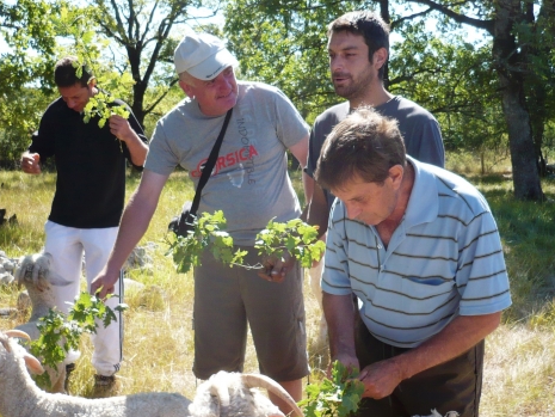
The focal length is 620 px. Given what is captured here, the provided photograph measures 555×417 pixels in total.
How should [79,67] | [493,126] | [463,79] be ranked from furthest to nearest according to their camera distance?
[493,126] > [463,79] > [79,67]

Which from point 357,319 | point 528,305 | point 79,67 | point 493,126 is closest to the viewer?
point 357,319

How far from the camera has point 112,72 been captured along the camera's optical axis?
11.7 feet

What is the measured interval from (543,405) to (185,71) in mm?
3807

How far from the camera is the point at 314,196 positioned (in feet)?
12.3

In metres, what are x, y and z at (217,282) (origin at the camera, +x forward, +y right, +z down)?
(3.81, -0.37, 0.45)

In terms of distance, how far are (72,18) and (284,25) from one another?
12.7 metres

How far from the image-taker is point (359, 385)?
252 centimetres

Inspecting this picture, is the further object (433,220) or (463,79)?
(463,79)

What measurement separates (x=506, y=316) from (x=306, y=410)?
4.67m

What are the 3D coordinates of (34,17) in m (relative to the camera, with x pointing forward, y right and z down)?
(12.51, -4.92, -3.86)

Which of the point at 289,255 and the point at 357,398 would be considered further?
the point at 289,255

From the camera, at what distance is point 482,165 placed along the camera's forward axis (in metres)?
29.9

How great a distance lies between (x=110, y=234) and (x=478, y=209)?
318 cm

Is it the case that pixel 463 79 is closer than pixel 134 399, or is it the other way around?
pixel 134 399

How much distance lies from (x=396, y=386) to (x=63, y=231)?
301cm

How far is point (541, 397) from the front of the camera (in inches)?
199

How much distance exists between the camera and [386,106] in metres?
3.46

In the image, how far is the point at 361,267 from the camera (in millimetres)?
2847

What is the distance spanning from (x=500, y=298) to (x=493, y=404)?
2673 mm

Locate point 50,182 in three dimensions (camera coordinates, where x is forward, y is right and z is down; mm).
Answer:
(20033, -7329, -850)

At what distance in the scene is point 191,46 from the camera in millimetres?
3421

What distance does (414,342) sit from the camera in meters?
2.82
